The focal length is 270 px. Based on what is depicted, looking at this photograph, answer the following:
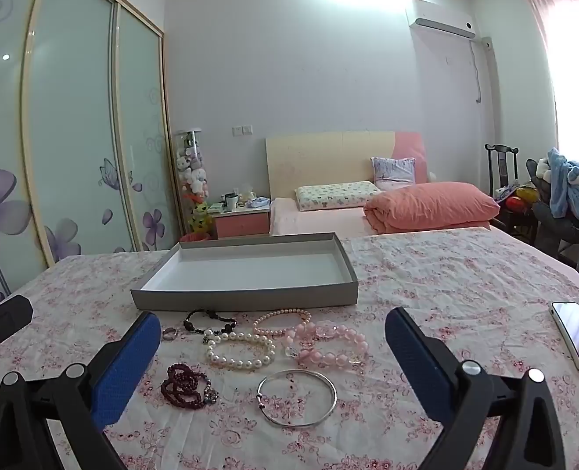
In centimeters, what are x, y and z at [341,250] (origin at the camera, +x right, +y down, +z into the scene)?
(9.1, 2.8, 46.9)

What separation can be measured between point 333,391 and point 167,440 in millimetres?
153

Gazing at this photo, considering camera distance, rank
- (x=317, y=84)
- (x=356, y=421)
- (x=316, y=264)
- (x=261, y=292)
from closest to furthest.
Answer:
(x=356, y=421)
(x=261, y=292)
(x=316, y=264)
(x=317, y=84)

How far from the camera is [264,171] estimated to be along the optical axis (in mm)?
2369

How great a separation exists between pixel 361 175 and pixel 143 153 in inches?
71.82

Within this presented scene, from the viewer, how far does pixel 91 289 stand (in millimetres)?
415

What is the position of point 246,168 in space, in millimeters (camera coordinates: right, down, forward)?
(-377, -597, 2353)

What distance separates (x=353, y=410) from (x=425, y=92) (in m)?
2.841

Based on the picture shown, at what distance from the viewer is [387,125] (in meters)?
2.276

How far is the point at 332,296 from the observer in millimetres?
340

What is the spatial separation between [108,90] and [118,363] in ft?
6.123

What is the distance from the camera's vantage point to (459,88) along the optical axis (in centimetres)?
215.4

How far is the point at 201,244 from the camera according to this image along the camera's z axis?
0.538 metres

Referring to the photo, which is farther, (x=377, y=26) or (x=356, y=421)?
(x=377, y=26)

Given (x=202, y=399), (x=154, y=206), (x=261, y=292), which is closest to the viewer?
(x=202, y=399)

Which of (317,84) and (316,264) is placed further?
(317,84)

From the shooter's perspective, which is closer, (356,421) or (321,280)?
(356,421)

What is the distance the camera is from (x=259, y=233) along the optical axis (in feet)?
7.070

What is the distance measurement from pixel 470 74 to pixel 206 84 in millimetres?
2802

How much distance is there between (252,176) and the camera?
2.378 meters

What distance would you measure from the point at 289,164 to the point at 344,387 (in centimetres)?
219.5

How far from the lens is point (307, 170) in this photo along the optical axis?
2.301 m

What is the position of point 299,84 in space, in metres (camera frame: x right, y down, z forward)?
(0.105, -1.337, 2.139)
